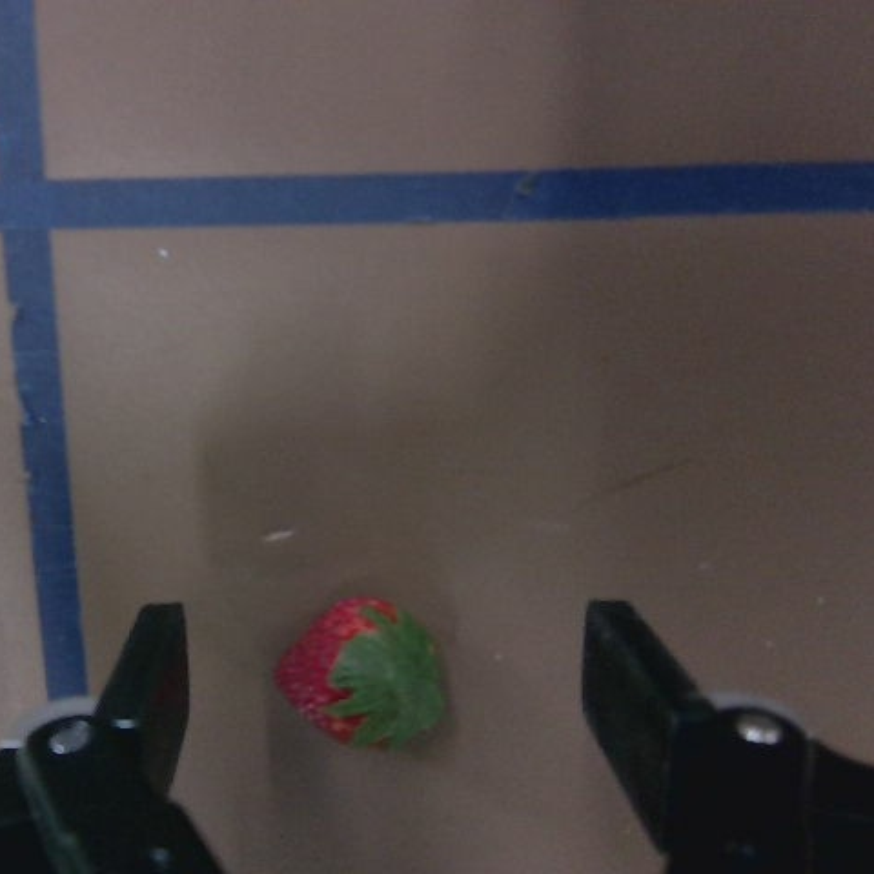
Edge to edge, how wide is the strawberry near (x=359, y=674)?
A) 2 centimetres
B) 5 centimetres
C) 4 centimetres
C) 4 centimetres
